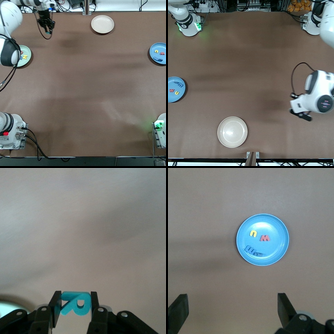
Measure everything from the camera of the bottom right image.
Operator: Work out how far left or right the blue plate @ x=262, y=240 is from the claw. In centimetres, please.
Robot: 8.8 centimetres right
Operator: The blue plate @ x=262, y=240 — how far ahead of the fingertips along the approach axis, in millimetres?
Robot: 427 millimetres
